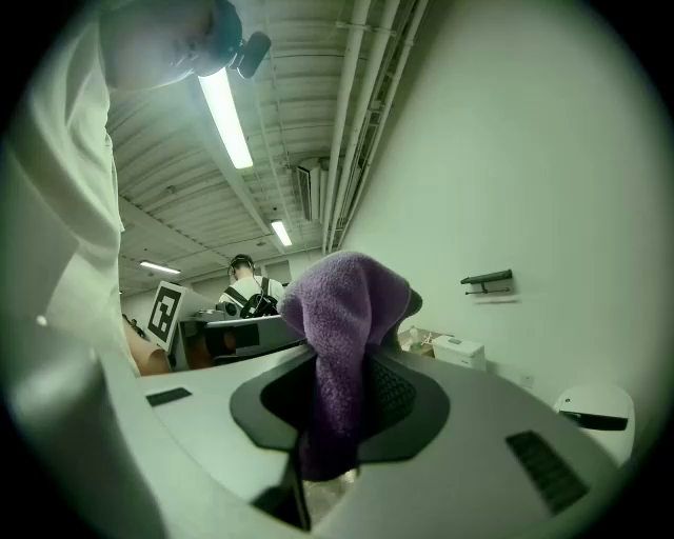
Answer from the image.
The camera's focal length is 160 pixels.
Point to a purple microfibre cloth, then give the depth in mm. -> (342, 338), 85 millimetres
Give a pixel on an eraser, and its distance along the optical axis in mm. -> I'd need a view that shows the eraser, and this one doesn't.
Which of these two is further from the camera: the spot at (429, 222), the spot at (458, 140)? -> The spot at (429, 222) is more distant.
